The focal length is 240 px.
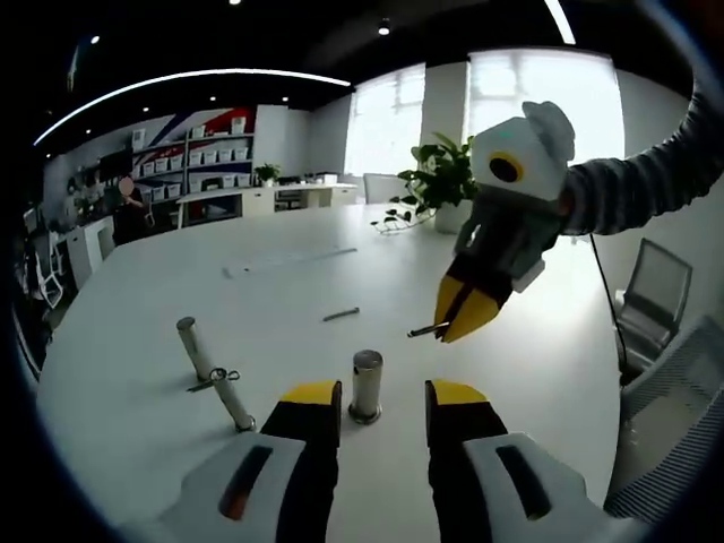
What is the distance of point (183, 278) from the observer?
349 mm

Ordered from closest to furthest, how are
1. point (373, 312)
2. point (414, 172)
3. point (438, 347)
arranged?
point (438, 347) < point (373, 312) < point (414, 172)

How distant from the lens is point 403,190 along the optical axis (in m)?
1.818

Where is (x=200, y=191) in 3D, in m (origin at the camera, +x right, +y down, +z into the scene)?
(-3.525, -1.694, 3.597)

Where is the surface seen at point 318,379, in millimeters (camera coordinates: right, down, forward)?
(-55, 96, 204)

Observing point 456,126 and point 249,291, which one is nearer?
point 249,291

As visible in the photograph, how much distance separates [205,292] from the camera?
0.318m

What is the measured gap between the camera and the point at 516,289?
154mm

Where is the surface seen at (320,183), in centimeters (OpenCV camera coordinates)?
(-88.7, -144.6, 346.6)

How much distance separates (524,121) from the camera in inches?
4.66

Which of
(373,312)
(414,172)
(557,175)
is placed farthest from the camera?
(414,172)

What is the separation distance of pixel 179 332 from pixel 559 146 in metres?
0.324

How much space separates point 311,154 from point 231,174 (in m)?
1.914

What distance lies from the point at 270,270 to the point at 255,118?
548.5 cm

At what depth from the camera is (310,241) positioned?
59.3cm

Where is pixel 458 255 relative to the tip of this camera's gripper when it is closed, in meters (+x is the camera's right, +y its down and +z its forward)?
(0.062, -0.076, 0.072)

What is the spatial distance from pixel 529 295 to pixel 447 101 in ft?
9.331

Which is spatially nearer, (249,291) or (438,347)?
(438,347)

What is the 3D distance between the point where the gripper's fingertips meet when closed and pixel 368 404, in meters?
0.057

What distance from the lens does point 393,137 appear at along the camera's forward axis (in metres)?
3.151

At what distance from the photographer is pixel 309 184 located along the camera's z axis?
3.133m

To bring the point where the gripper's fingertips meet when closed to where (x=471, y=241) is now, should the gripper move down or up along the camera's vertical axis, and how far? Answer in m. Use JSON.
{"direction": "up", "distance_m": 0.088}

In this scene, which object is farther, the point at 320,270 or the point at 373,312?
the point at 320,270

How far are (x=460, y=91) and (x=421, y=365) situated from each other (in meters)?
3.040

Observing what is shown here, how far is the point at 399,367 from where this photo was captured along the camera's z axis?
22.8 centimetres

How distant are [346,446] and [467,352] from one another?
6.73 inches

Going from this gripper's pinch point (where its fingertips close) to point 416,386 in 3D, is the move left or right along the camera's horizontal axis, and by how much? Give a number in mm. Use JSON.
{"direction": "right", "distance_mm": 33}
